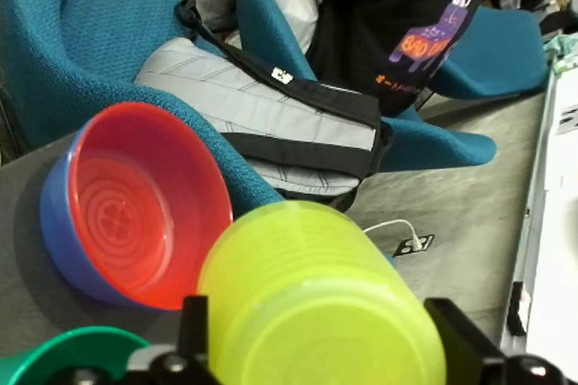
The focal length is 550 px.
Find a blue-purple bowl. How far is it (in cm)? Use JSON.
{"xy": [61, 222], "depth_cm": 27.6}
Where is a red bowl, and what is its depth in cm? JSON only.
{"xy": [150, 207], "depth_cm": 35.7}
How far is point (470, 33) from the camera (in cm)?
254.4
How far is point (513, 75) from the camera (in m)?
2.41
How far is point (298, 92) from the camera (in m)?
1.02
